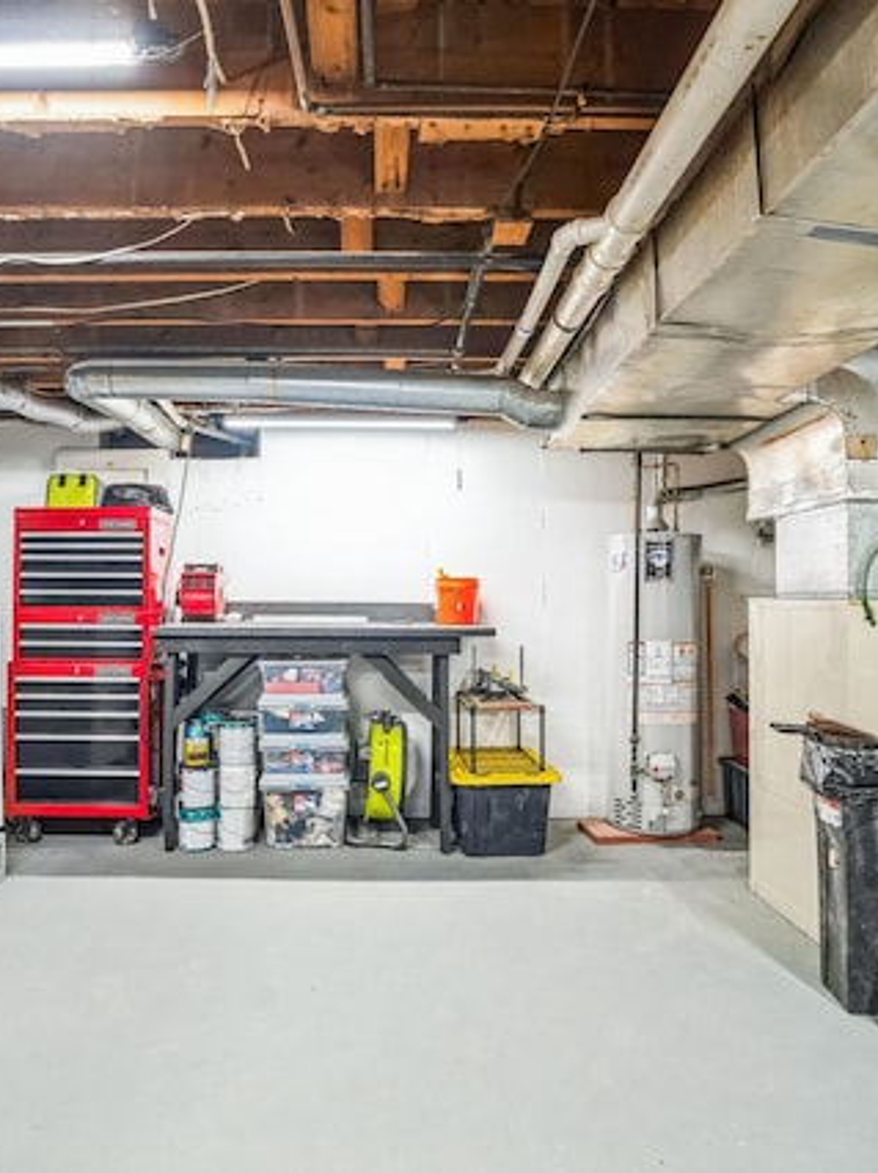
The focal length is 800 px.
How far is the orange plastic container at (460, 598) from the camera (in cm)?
474.6
